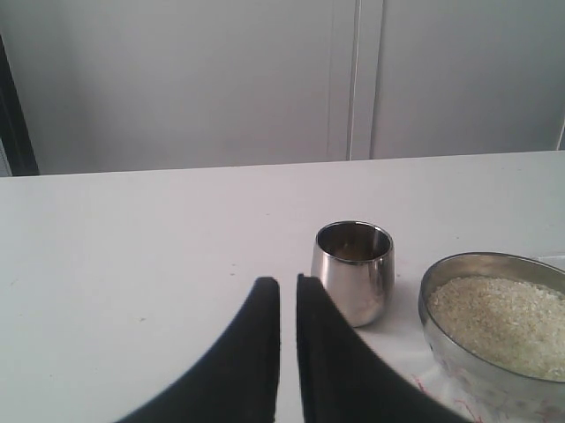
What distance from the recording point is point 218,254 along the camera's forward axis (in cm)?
51.6

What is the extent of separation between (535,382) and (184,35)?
0.844 meters

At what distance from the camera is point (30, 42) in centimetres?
89.2

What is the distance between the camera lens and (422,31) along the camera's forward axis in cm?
92.4

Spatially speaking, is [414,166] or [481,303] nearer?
[481,303]

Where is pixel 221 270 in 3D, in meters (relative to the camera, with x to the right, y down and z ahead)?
(-0.067, 0.088, 0.486)

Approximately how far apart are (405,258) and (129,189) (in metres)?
0.438

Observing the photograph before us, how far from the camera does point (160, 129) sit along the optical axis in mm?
986

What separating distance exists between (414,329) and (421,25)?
0.728m

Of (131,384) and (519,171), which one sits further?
(519,171)

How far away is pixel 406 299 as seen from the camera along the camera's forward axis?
1.420 ft

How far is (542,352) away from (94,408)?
34.7cm

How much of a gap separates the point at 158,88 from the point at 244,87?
7.36 inches

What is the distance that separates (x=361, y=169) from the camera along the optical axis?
2.435 feet

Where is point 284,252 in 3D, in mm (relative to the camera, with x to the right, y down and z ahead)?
(5, 72, 516)

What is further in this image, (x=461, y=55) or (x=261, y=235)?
(x=461, y=55)

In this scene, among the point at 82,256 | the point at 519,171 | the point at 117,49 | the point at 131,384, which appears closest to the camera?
the point at 131,384

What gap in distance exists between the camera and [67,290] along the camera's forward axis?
0.466 m

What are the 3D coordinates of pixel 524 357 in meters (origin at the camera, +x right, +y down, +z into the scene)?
(0.187, 0.127, 0.337)

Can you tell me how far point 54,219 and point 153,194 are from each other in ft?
0.453

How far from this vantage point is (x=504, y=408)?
30.0 cm

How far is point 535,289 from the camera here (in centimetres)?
39.0

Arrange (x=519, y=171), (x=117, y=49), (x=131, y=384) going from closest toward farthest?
(x=131, y=384) → (x=519, y=171) → (x=117, y=49)
